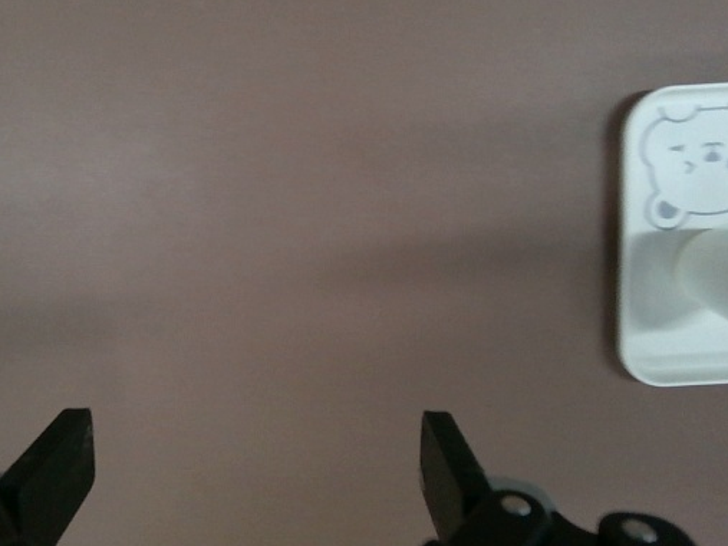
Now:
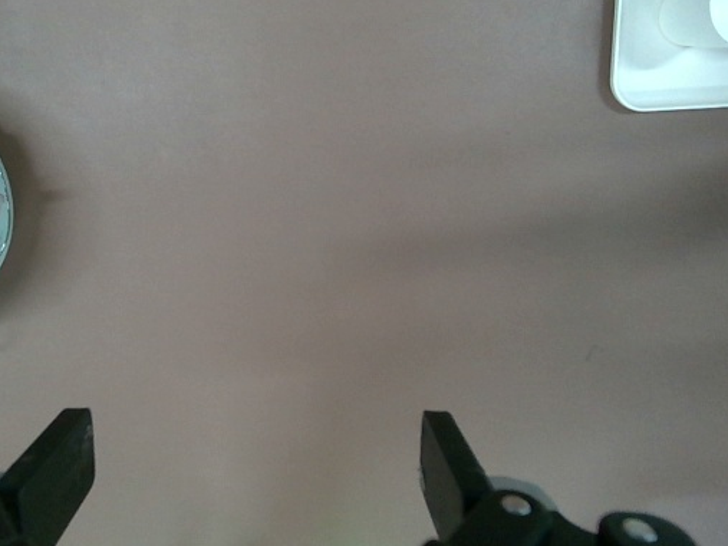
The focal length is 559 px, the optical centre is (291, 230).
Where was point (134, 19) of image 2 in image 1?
[17, 268]
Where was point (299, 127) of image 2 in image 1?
[224, 397]
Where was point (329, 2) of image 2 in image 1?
[258, 250]
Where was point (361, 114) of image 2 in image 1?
[301, 382]
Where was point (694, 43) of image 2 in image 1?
[724, 315]
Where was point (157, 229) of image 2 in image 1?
hidden
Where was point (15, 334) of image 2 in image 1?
out of view
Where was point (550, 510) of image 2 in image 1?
on the gripper
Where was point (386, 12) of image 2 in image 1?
[331, 262]
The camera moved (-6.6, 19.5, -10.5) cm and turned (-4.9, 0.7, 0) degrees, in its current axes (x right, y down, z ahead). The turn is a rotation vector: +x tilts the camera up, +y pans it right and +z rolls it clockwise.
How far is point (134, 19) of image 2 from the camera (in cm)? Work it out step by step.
Same point in image 1: (17, 268)
Lens distortion: small
With the camera's turn undone = (17, 268) rotated by (4.9, -0.7, 0) degrees = (9, 220)
Disparity in y = 220 - 19 = 201 px
Pixels from centre = 220 - 230 = -10 px
Depth = (focal length * move down - pixels from centre * move ahead) / disparity = (559 * 19.5 - (-10) * (-10.5)) / 201 = (10900.5 - 105) / 201 = 10795.5 / 201 = 53.7 cm
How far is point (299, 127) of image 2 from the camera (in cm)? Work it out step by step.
Same point in image 1: (224, 397)
Lens distortion: small
With the camera's turn undone = (224, 397) rotated by (4.9, -0.7, 0) degrees = (219, 346)
Disparity in y = 346 - 127 = 219 px
Pixels from centre = 346 - 230 = 116 px
Depth = (focal length * move down - pixels from centre * move ahead) / disparity = (559 * 19.5 - 116 * (-10.5)) / 219 = (10900.5 - (-1218)) / 219 = 12118.5 / 219 = 55.3 cm
